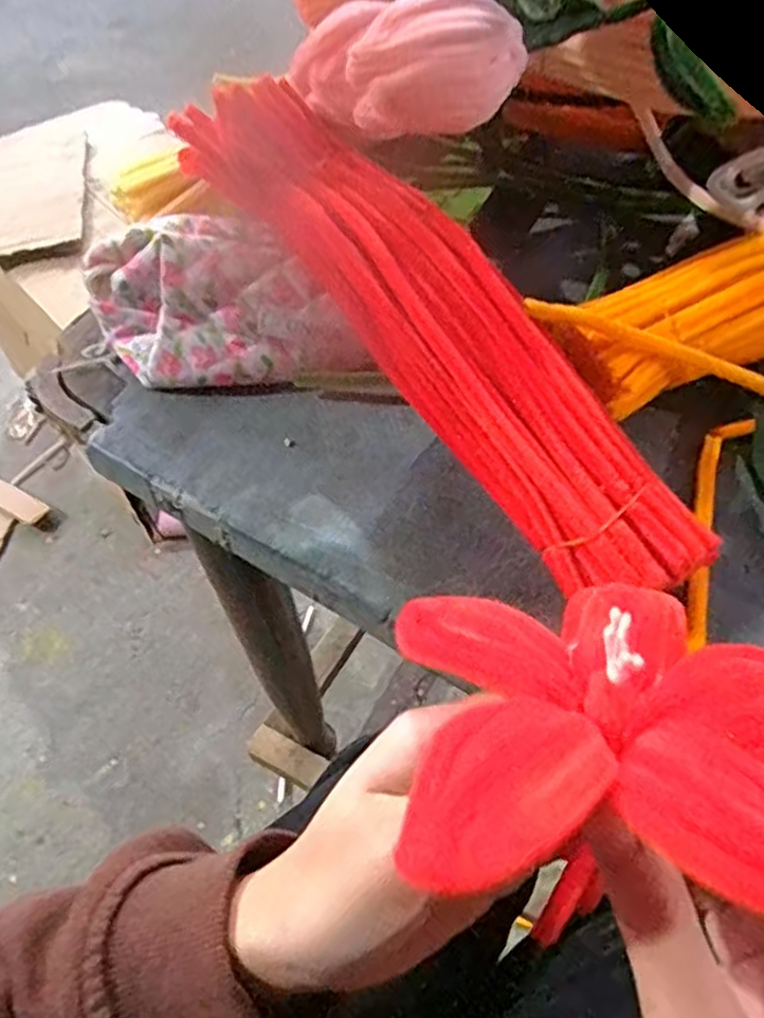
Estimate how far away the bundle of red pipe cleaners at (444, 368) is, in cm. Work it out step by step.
Endpoints: (225, 87), (670, 591)
Real size ≈ 29.0 cm
Size in the image = √((670 - 225)² + (591 - 87)²) = 672 px
Focal length ≈ 730 px
Distance = focal length · real size / size in the image = 730 · 29.0 / 672 = 31.5 cm
